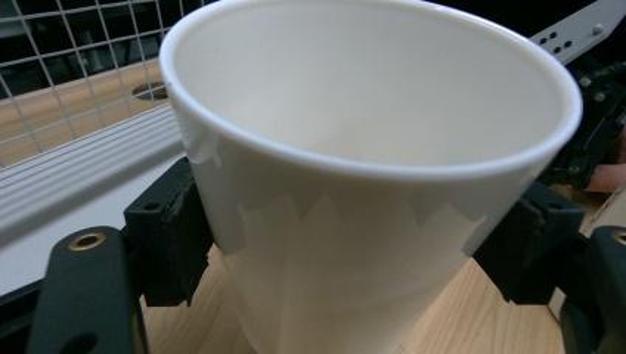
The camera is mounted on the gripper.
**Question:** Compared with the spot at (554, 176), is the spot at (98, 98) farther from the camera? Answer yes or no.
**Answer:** yes

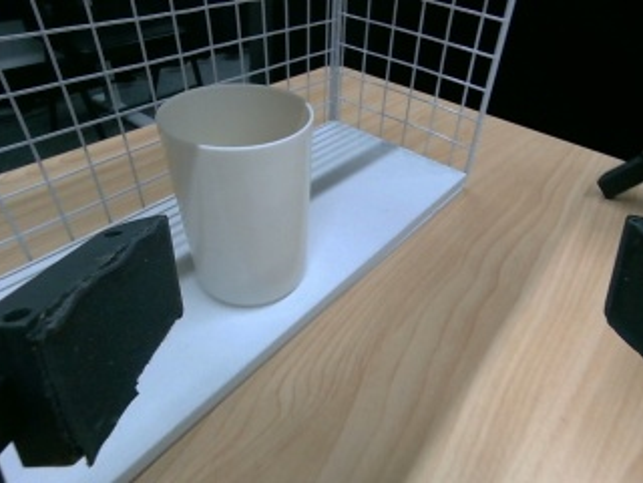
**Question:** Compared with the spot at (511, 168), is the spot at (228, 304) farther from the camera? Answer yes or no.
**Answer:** no

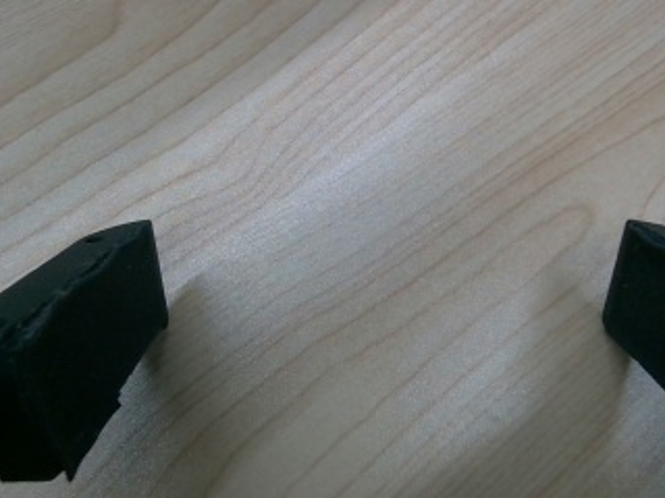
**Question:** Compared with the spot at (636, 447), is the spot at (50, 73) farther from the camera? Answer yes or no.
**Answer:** yes

